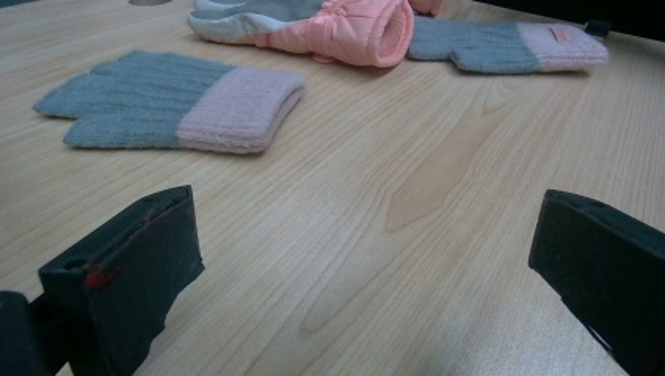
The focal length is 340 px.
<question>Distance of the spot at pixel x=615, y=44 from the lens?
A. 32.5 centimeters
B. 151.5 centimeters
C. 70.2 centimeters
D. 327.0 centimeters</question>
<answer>A. 32.5 centimeters</answer>
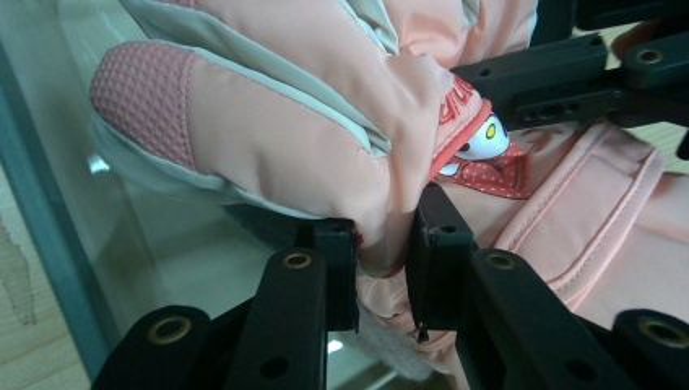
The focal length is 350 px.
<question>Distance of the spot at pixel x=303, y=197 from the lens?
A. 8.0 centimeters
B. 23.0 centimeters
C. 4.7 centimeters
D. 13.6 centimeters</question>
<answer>A. 8.0 centimeters</answer>
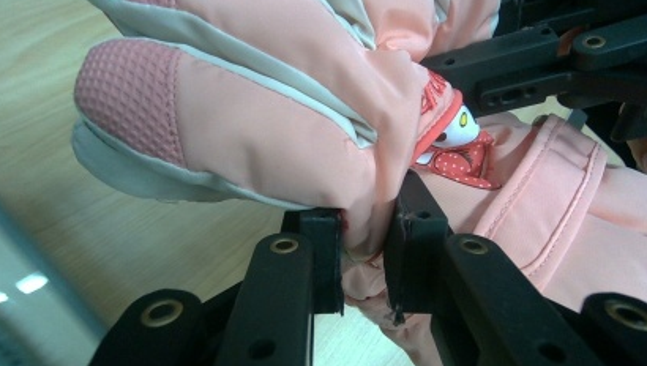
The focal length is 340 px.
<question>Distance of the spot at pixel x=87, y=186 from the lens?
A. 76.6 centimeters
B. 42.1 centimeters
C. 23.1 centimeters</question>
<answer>C. 23.1 centimeters</answer>
